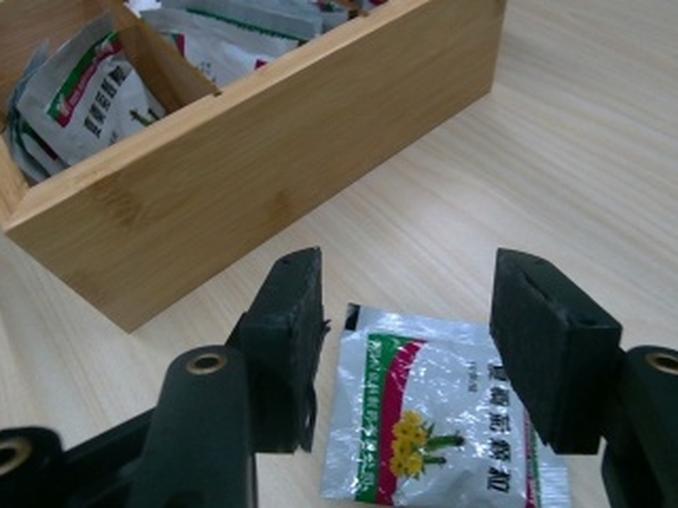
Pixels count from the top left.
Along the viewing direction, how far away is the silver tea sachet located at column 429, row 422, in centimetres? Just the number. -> 15.7
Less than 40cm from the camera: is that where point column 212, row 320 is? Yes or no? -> yes
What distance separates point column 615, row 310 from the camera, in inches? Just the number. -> 7.1
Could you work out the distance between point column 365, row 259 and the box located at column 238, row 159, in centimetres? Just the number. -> 7.0
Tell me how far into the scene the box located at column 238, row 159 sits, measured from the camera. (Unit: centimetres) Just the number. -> 17.9
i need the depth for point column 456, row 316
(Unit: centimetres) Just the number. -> 18.7
